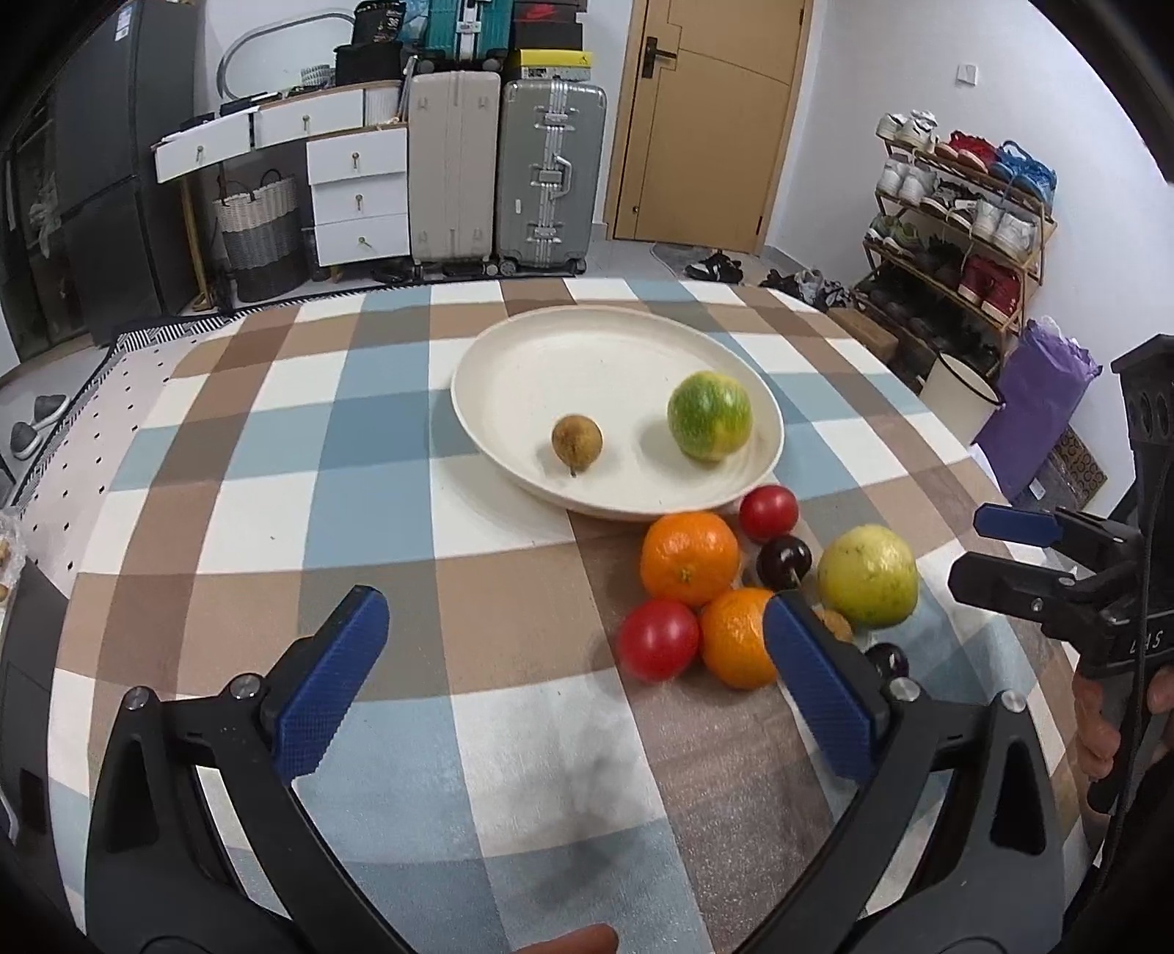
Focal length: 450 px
Which is farther from the spot the photo was taken from, the glossy red fruit or the larger round green-yellow citrus?
the larger round green-yellow citrus

How broad is the larger round green-yellow citrus, in cm?
4.6 centimeters

Need depth of the bench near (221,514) from the camera. Give it in cm.
19.3 centimeters

The plate — depth, in cm?
29.7 centimeters

camera to the stem distance pls
Give it in cm.
23.3 centimeters

